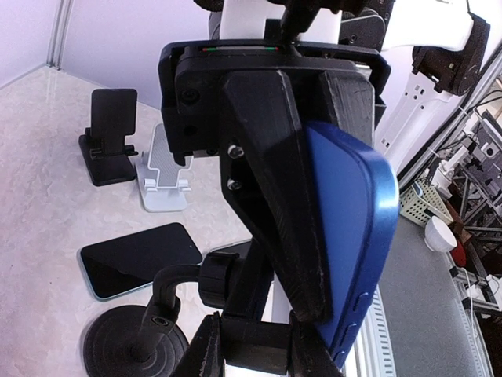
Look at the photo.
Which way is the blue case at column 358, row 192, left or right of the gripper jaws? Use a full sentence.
To reach the blue case at column 358, row 192, the hand has to go right.

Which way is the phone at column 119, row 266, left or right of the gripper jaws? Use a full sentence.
To reach the phone at column 119, row 266, the hand has to go left.

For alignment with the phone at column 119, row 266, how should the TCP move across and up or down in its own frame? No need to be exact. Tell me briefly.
It's 6 inches to the left and 5 inches down.

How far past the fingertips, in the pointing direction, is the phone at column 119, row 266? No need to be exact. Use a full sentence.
In the pointing direction, the distance still to close between the jaws and the phone at column 119, row 266 is 6 inches.

